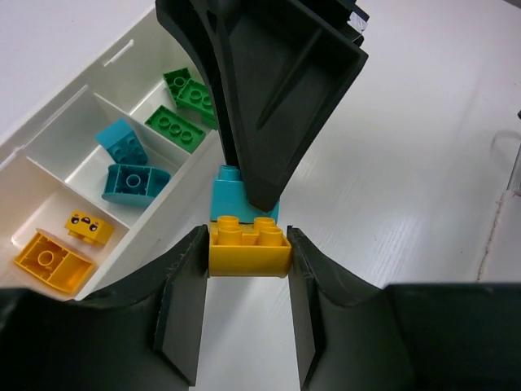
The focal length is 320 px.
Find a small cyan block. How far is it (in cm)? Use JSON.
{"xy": [118, 138], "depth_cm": 29.7}
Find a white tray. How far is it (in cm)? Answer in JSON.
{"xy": [45, 195], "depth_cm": 33.1}
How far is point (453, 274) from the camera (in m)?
0.359
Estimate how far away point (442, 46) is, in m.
0.477
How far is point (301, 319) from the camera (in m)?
0.097
